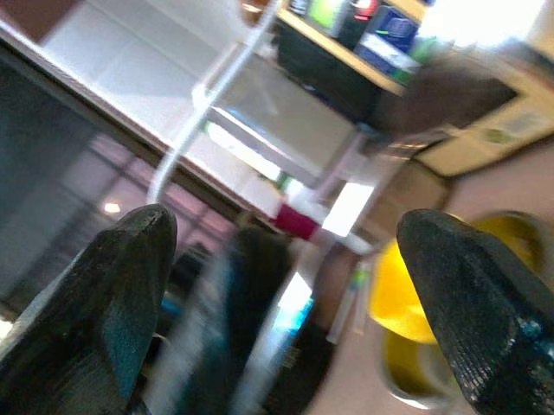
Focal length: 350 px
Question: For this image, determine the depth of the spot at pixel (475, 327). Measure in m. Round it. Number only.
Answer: 0.07

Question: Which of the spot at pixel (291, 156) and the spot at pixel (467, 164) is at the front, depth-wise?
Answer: spot at pixel (467, 164)

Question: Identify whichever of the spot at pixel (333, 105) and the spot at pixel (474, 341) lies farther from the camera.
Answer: spot at pixel (333, 105)

